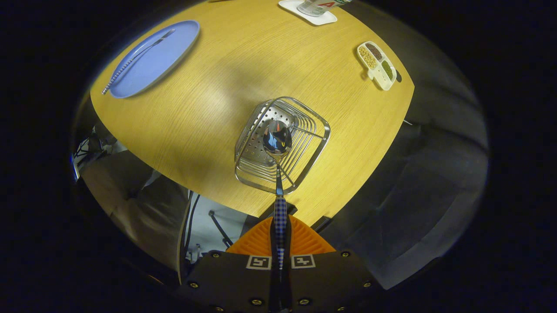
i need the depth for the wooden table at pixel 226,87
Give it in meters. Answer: 0.180 m
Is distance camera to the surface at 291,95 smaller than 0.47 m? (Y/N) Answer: Y
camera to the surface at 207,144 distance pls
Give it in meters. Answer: 0.206 m
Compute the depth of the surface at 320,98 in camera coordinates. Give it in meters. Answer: 0.230 m
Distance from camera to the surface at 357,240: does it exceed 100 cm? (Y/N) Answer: N
